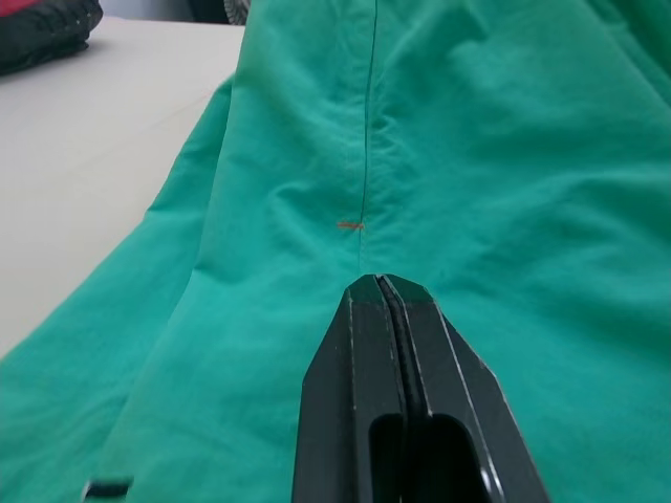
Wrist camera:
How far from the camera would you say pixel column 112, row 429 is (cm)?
Approx. 9.6cm.
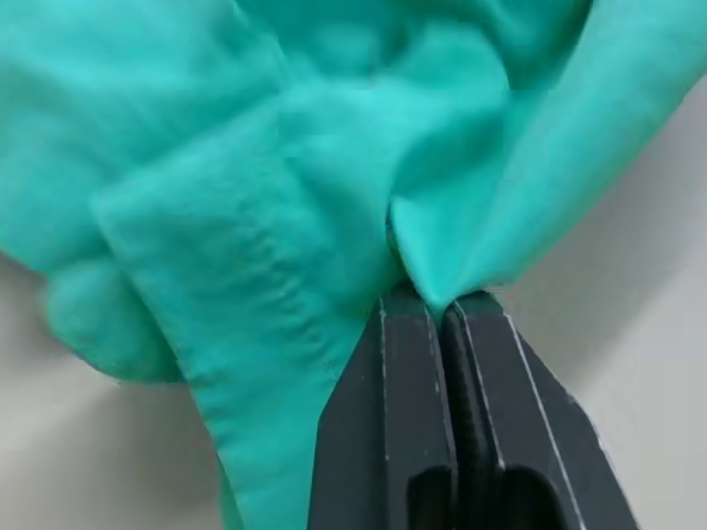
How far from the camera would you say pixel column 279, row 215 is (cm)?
Approx. 9.8cm.
